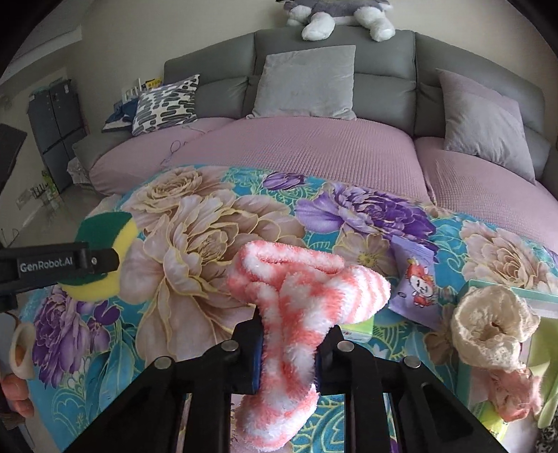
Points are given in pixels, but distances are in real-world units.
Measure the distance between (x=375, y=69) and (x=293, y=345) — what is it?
101.8 cm

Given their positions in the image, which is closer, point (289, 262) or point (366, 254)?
point (289, 262)

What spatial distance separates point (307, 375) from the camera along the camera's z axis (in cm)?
7.1

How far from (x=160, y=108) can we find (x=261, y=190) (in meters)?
0.986

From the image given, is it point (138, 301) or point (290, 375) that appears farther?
point (138, 301)

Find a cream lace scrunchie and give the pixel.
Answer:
(493, 326)

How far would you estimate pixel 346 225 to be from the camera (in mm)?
277

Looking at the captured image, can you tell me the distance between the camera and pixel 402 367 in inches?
2.26

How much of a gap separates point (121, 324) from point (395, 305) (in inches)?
11.40

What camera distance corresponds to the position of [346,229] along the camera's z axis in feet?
0.893

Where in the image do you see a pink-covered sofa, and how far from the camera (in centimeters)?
(317, 150), 47.6 centimeters

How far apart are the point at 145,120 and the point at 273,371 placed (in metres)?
1.260

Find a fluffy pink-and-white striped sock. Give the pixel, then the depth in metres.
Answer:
(299, 298), 0.098 metres

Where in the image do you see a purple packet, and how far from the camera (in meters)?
(414, 280), 0.172 meters

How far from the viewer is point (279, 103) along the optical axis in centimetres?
72.2

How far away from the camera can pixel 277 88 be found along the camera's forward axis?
72.5 centimetres

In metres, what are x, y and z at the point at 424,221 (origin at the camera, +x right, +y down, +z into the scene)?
(0.208, -0.012, 0.269)

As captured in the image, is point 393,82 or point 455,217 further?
point 393,82

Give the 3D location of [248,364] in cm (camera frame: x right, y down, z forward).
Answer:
(-1.2, 5.0, 6.9)

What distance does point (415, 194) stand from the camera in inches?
14.53

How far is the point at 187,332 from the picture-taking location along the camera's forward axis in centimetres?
18.7
